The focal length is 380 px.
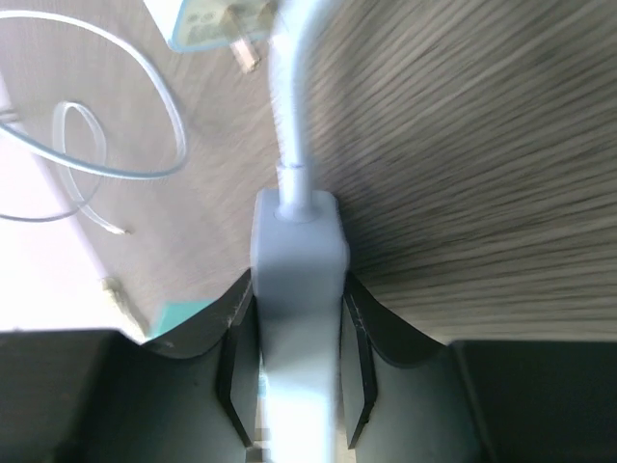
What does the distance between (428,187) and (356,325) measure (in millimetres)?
45

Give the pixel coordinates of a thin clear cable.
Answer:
(96,125)

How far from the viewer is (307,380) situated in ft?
0.434

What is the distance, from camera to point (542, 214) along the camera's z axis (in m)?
0.087

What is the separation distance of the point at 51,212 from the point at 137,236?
0.548m

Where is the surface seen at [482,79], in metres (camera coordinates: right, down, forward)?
(0.039, -0.034, 0.084)

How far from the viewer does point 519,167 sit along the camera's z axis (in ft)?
0.282

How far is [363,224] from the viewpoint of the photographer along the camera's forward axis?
0.438ft

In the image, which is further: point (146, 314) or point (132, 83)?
point (146, 314)

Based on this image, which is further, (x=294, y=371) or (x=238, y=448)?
(x=294, y=371)

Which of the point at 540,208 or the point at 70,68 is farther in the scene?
the point at 70,68

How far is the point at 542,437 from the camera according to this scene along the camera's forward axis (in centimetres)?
2.9

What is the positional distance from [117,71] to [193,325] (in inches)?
9.04

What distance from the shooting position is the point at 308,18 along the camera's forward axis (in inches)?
3.01

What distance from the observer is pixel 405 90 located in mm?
99

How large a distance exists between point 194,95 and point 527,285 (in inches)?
6.47

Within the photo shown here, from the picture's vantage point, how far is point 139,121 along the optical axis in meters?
0.256

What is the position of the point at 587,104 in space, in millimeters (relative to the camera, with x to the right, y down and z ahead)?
(53, -24, 72)
